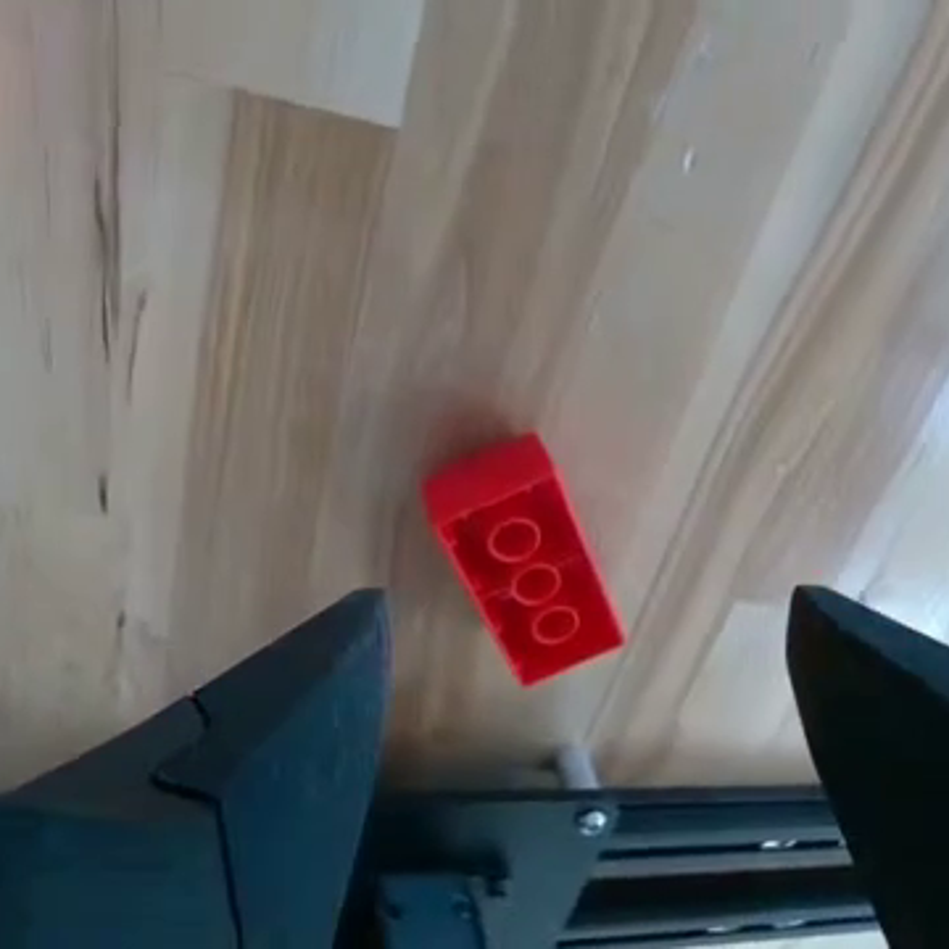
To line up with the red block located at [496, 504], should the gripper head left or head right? left
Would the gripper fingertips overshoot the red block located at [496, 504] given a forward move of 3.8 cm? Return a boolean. False
